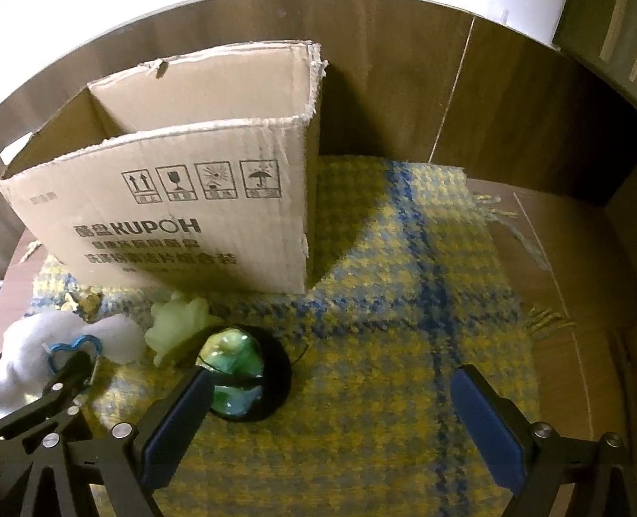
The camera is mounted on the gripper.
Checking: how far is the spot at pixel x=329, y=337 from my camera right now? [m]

roughly 0.21 metres

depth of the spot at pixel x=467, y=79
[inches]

roughly 9 inches

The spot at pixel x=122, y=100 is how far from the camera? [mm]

roughly 210 millimetres

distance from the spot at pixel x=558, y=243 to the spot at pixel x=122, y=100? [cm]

roughly 53 centimetres

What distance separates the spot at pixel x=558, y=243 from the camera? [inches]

roughly 11 inches

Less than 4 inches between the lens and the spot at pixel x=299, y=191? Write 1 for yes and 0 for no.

0

